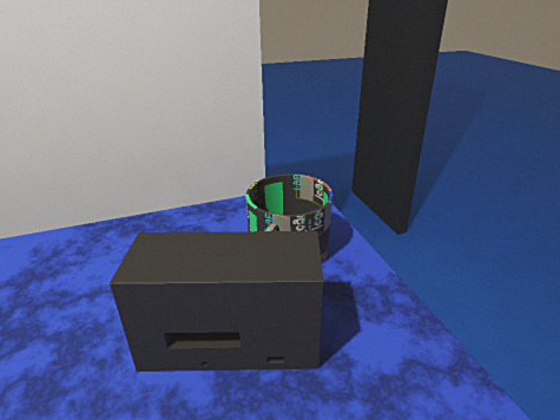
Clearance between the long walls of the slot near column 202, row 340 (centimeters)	1.6
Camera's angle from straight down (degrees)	59
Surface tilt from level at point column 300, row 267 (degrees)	0
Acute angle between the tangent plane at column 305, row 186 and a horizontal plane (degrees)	90
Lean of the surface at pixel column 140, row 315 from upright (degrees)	0
